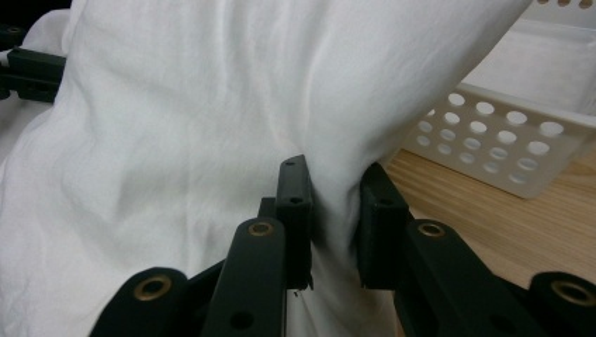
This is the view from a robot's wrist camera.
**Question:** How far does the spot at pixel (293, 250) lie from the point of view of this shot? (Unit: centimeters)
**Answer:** I'd estimate 7.9cm.

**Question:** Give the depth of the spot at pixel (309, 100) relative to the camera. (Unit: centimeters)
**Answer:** 9.8cm, roughly.

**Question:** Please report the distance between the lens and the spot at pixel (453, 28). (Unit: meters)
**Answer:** Roughly 0.076m.

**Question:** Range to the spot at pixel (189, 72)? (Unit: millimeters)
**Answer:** Roughly 144mm from the viewpoint.

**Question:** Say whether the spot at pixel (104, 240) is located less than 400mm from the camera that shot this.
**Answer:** Yes

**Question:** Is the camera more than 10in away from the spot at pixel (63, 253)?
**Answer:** No

